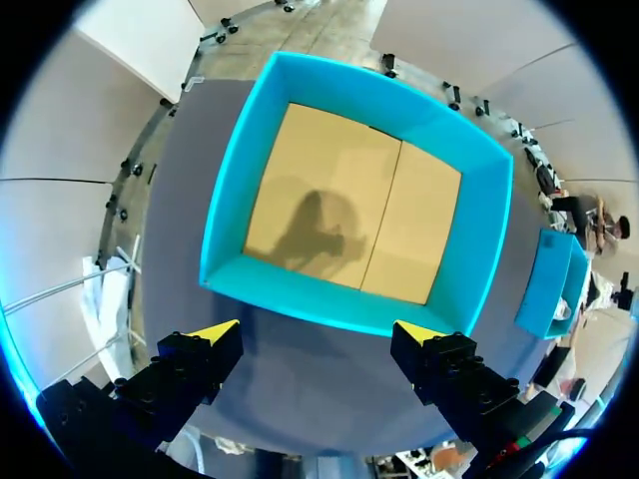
(1) Which of these is closer to the viewer: the surface at column 376, row 297 or the surface at column 476, row 295? Format: JSON
Solution: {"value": "surface at column 476, row 295"}
(2) In this picture, how far from the camera is the surface at column 204, row 246? Report lengths in cm. Format: JSON
Solution: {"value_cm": 20.5}
(3) Say the depth of the surface at column 235, row 93. Report lengths in cm. Format: JSON
Solution: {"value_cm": 30.5}
(4) Tell me the distance from the camera to the surface at column 315, row 165. Report lengths in cm. Format: JSON
Solution: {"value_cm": 32.7}
(5) distance from camera to the surface at column 278, row 270? Report lengths in cm. Format: JSON
Solution: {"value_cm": 32.9}
(6) Guess how far the surface at column 440, row 325 is from the lens. Report lengths in cm. Format: JSON
Solution: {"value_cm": 28.3}
